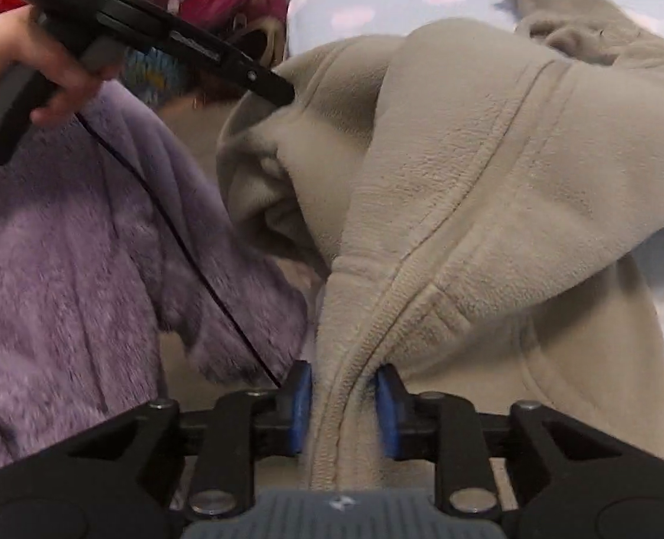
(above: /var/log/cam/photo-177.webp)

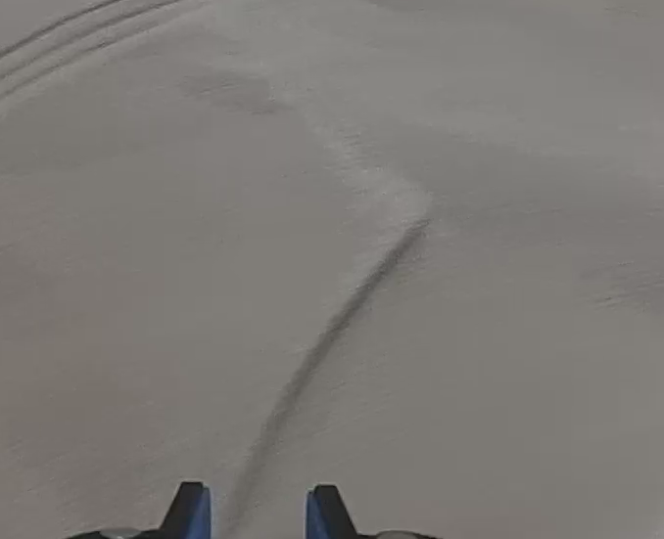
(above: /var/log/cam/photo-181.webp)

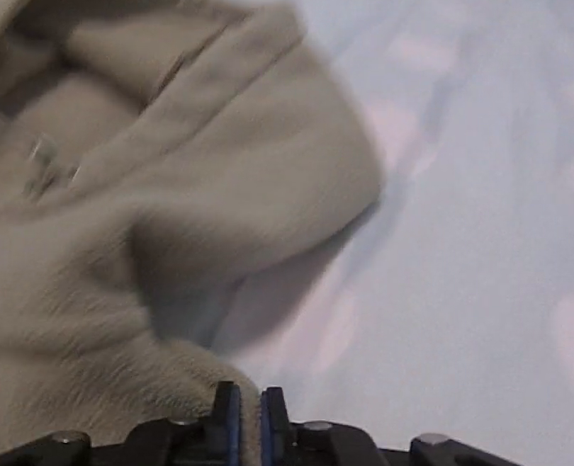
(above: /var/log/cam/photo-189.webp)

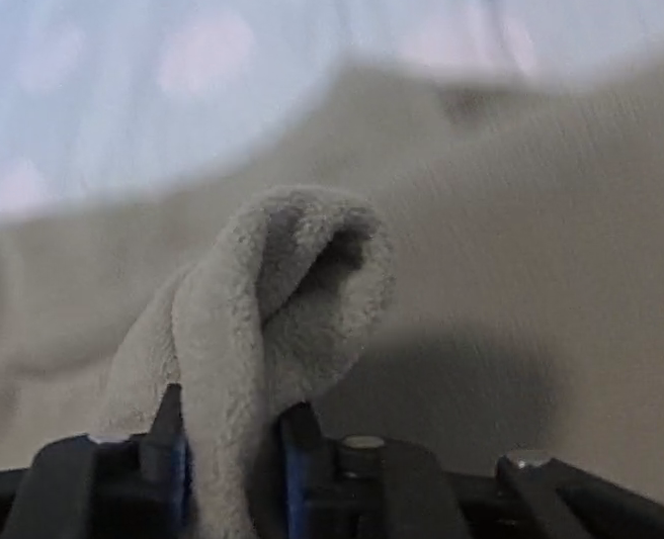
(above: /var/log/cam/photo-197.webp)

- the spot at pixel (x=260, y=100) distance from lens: 40.9 cm
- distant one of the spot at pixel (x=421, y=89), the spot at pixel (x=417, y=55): the spot at pixel (x=417, y=55)
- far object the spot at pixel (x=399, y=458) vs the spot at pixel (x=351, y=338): the spot at pixel (x=351, y=338)
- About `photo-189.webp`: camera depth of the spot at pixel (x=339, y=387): 21.6 cm
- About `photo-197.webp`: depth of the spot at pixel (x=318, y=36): 41.0 cm
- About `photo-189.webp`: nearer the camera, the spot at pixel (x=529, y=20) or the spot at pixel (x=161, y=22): the spot at pixel (x=161, y=22)
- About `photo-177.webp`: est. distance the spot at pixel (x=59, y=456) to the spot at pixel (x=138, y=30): 22.5 cm
